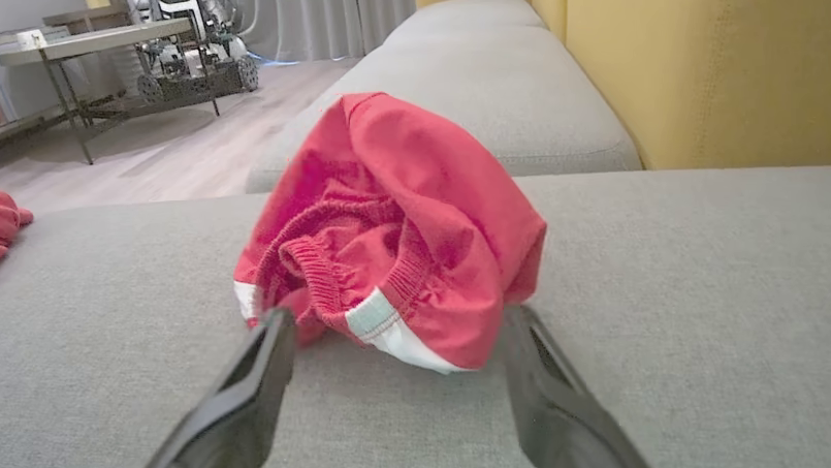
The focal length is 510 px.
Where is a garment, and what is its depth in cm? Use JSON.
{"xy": [394, 247], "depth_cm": 27.0}
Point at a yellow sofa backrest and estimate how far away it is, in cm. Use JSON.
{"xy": [785, 14], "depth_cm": 49.0}
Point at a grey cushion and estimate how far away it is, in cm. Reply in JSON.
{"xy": [496, 76], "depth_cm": 89.4}
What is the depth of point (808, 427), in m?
0.213
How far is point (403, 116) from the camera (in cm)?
25.8
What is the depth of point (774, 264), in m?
0.304
